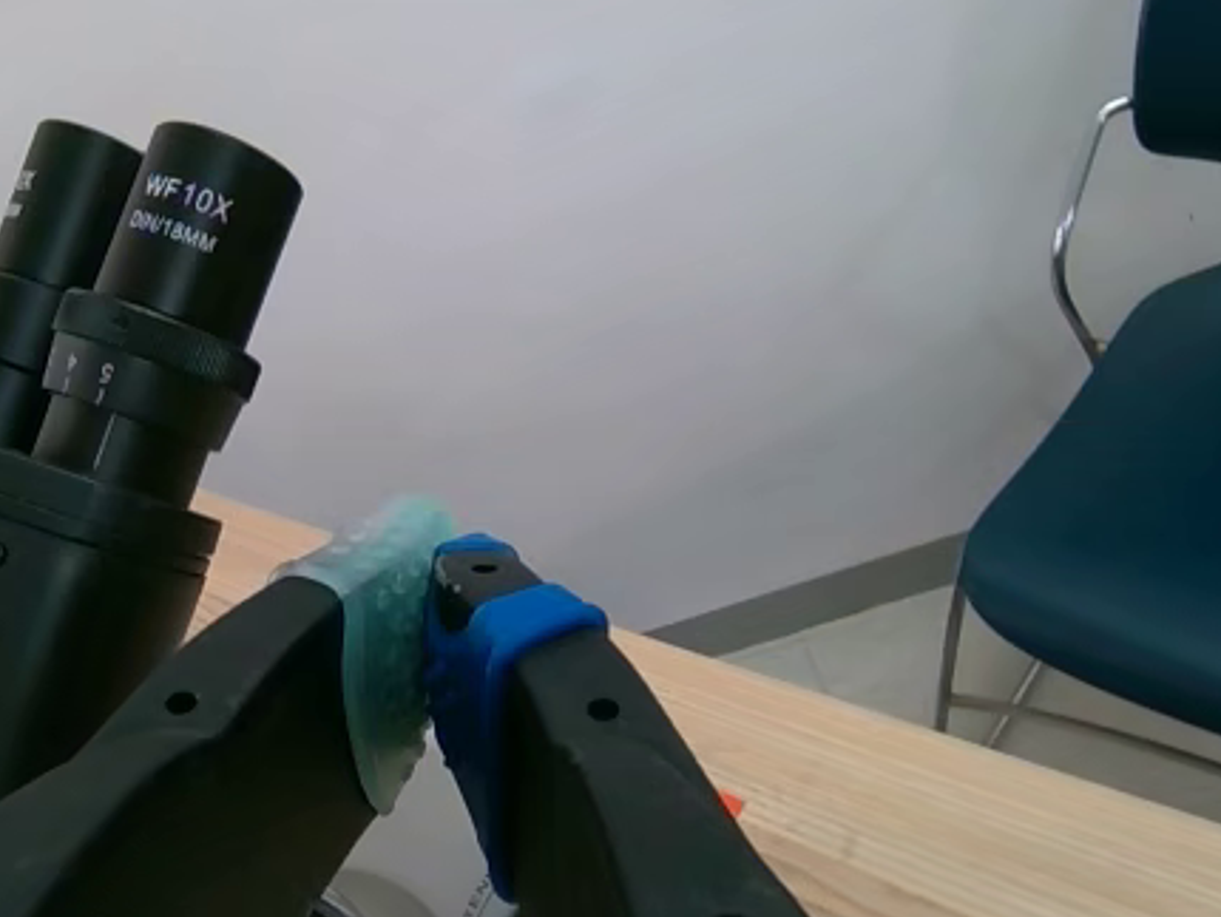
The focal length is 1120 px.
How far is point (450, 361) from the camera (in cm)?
114.6
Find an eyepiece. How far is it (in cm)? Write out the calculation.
Location: (151, 373)
Endpoints: (108, 483), (230, 138)
Size in pixels = sqrt((230 - 108)^2 + (483 - 138)^2) = 366 px
Real size: about 6.2 cm
Distance from the camera = focal length * real size / size in pixels = 1120 * 6.2 / 366 = 19.0 cm
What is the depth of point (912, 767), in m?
0.470
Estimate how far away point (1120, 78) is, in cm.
99.6
